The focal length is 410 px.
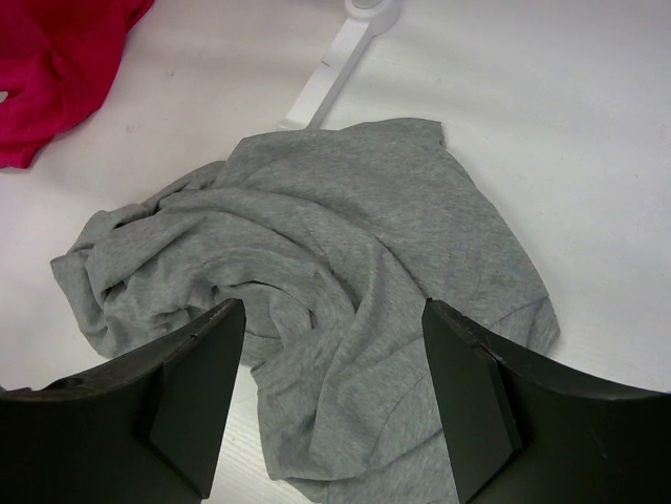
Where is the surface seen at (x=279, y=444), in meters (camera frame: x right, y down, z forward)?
(-0.042, 0.157, 0.332)

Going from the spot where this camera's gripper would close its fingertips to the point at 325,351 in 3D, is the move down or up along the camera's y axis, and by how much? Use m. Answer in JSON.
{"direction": "down", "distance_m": 0.062}

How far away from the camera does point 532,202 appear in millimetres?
364

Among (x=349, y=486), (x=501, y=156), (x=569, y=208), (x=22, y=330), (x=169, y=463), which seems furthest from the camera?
(x=22, y=330)

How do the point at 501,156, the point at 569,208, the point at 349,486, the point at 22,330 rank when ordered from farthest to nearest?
the point at 22,330 > the point at 501,156 > the point at 569,208 > the point at 349,486

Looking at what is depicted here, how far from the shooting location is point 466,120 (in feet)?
1.32

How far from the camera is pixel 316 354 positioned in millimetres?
343

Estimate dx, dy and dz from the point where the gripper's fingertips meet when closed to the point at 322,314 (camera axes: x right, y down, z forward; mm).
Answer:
(-8, 36, 217)

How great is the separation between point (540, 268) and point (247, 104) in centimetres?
35.4

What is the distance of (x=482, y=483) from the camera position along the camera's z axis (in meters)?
0.09

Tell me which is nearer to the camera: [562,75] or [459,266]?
[459,266]

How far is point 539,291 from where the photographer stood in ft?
1.05

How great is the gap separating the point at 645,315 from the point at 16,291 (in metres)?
0.64

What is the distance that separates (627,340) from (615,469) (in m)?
0.33

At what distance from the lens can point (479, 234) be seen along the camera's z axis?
0.33 m

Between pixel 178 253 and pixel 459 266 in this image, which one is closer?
pixel 459 266

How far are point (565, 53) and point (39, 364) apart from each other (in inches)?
24.89

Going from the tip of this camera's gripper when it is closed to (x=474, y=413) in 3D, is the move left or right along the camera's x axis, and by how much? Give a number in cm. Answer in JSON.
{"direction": "right", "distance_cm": 3.2}

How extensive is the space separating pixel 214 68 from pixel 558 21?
385mm

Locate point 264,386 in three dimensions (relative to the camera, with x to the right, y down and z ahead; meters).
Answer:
(-0.057, 0.116, 0.350)

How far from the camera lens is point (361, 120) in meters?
0.43

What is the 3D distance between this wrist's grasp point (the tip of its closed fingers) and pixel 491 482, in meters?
0.08

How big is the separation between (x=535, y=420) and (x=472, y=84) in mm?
413

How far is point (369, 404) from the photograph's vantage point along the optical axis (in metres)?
0.32

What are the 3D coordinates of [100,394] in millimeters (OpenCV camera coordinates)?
(-36, 22, 64)

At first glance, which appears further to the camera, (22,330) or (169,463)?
(22,330)

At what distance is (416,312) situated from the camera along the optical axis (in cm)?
32.9
